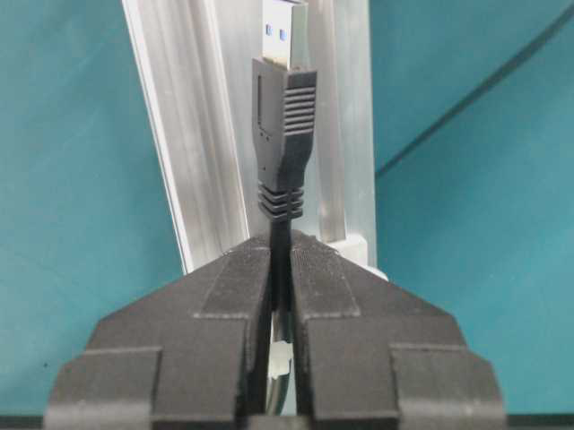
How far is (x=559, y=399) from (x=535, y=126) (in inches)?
6.29

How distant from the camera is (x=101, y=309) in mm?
202

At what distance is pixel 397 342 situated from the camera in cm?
7.8

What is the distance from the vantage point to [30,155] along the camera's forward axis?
17.1 centimetres

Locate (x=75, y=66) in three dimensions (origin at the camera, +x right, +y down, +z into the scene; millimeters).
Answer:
(-58, -44, 163)

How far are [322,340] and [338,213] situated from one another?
0.102m

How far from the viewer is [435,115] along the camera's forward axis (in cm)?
20.2

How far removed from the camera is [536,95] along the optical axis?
210 mm

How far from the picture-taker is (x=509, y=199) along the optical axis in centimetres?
22.9

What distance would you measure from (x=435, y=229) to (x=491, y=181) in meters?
0.028

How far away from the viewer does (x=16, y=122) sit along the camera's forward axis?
16.6 cm

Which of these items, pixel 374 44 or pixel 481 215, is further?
pixel 481 215

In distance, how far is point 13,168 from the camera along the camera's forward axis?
17.1 cm

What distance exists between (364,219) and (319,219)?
1.4cm

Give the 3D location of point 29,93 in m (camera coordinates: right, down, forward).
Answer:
(-0.071, -0.036, 0.163)

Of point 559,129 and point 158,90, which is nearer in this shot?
point 158,90

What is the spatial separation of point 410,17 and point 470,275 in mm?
112

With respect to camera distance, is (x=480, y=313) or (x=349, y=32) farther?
(x=480, y=313)

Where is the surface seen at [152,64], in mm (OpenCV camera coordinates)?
(-33, -40, 146)

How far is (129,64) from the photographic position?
16.7cm

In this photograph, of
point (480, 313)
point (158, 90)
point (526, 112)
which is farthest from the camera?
point (480, 313)

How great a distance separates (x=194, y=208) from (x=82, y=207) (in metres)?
0.039

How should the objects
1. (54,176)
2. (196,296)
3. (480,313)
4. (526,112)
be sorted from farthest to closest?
1. (480,313)
2. (526,112)
3. (54,176)
4. (196,296)
